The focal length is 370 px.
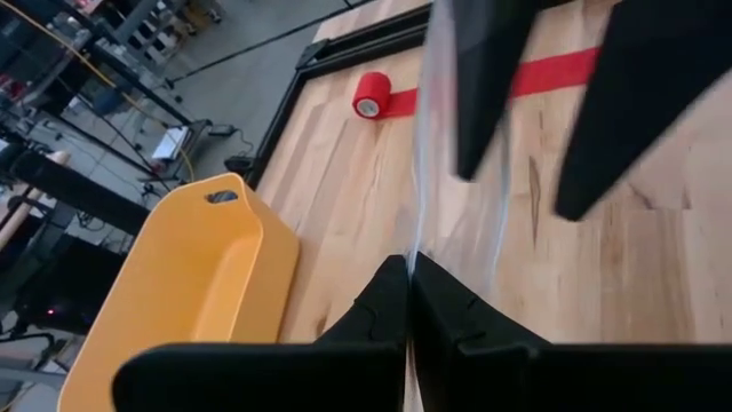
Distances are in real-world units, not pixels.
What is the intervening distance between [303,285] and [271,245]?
0.212 ft

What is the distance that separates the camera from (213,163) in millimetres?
2634

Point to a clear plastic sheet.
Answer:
(426, 150)

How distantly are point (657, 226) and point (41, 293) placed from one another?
2531 millimetres

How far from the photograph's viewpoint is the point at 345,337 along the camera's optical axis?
61 millimetres

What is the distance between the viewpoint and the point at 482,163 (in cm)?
9.8

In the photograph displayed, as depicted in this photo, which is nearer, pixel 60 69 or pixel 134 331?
pixel 134 331

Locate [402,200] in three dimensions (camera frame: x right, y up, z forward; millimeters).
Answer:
(38, 10, 429)

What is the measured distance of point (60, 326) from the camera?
201.1 cm

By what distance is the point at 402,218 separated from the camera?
41.6cm

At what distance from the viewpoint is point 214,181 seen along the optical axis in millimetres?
443

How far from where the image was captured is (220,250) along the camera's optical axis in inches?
20.84

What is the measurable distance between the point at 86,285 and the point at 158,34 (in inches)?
119.76

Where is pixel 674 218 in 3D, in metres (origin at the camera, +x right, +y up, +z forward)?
(0.233, -0.006, 0.279)

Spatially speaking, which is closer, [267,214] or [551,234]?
[551,234]

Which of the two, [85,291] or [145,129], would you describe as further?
[145,129]

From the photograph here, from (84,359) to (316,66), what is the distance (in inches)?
21.58

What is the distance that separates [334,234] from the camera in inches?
18.03
